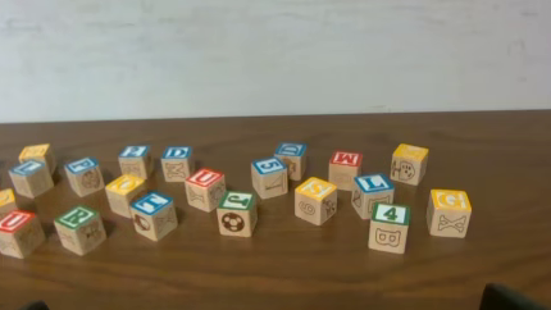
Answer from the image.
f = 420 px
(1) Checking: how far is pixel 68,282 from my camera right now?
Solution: That's 33 cm.
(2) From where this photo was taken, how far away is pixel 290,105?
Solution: It's 62 cm away.
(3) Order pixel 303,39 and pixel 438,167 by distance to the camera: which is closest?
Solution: Pixel 438,167, it seems.
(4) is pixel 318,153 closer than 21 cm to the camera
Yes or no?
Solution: No.
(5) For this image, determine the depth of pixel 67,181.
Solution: Roughly 48 cm.
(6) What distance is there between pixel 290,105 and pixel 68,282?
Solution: ~39 cm
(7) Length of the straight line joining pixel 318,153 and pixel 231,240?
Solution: Best guess: 19 cm.
